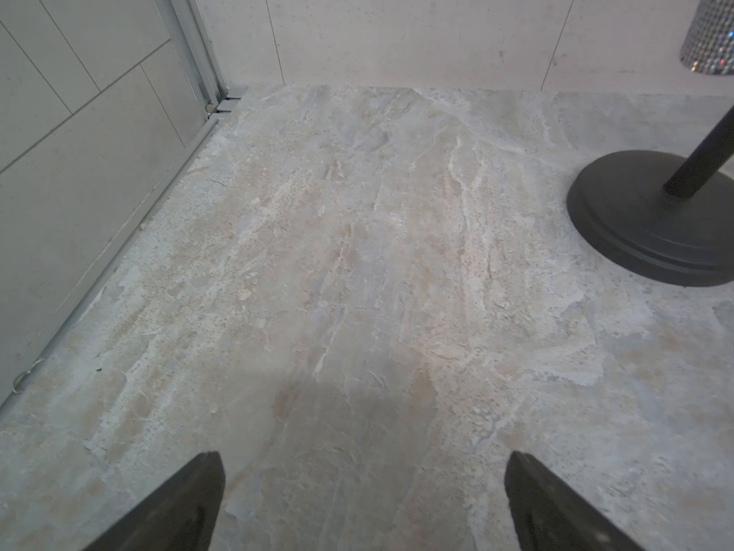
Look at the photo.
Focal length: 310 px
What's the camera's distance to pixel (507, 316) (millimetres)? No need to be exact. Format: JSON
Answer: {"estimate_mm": 174}
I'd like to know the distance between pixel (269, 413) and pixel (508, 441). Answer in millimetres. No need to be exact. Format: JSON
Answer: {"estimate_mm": 114}
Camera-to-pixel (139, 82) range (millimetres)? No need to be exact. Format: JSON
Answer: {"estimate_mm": 286}
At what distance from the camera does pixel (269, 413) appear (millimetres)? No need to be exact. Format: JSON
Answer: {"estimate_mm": 153}
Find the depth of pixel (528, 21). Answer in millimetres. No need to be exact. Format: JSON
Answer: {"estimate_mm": 302}
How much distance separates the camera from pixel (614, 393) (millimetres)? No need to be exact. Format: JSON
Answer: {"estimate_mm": 148}
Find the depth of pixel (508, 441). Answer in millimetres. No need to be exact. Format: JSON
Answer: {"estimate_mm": 139}
